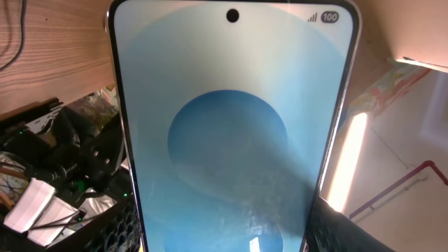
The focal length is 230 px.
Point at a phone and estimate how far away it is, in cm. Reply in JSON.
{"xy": [232, 67], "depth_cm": 6.8}
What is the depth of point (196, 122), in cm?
7.5
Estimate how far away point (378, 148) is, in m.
2.335
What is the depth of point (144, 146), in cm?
7.8
